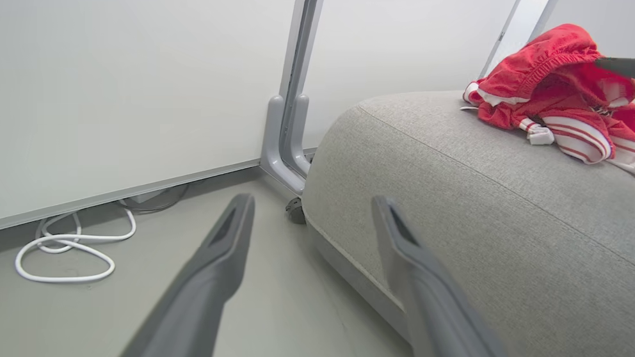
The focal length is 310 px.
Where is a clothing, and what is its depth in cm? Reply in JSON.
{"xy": [554, 82], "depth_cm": 39.3}
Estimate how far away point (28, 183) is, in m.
0.456
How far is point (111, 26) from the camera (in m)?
0.427
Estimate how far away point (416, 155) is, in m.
0.399
